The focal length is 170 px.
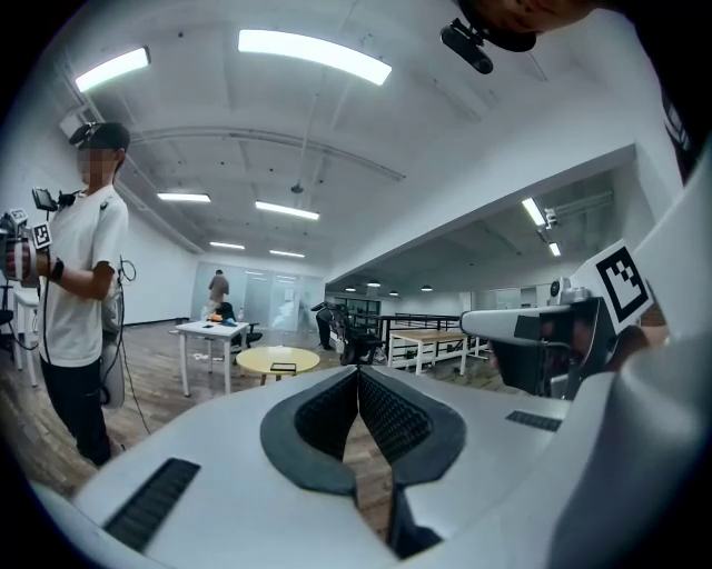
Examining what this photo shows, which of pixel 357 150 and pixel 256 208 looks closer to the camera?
pixel 357 150

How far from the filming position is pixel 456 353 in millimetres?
3679

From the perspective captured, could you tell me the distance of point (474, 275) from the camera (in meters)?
6.445

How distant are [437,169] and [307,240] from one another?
5737 millimetres

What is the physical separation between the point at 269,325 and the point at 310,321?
5.591 ft

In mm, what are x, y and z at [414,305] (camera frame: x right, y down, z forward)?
(2869, 1056, 8226)

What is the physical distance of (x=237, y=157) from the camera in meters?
2.365

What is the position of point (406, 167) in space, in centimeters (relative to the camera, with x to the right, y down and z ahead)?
(85.1, -205.0, 252.1)

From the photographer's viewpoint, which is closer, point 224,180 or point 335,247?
point 224,180

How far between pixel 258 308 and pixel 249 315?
449 millimetres

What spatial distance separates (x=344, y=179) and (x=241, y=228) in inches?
188.97

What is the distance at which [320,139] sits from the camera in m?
2.039

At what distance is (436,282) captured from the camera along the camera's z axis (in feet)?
24.262

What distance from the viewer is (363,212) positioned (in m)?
4.299

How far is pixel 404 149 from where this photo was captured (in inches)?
85.18

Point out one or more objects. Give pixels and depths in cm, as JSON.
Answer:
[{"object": "round table", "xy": [278, 359], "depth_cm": 109.8}]

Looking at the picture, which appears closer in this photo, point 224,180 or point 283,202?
point 224,180

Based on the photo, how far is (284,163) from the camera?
2.718 metres
